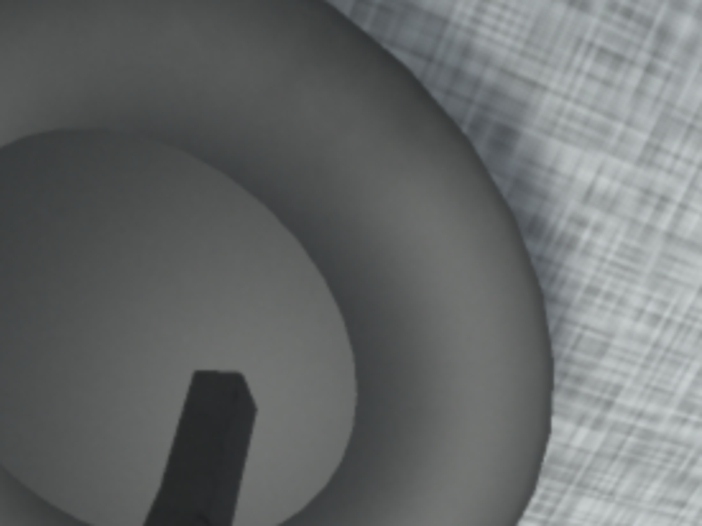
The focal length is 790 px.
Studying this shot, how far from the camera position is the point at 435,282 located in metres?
0.163

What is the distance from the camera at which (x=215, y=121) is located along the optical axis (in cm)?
15.8

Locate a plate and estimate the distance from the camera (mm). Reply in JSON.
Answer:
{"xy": [141, 238], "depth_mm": 176}

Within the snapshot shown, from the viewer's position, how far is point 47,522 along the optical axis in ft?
0.704

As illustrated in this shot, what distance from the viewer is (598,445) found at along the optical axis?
190 mm

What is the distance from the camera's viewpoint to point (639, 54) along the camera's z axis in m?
0.150

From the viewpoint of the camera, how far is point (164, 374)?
0.190 meters

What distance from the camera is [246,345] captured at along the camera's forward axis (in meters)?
0.183
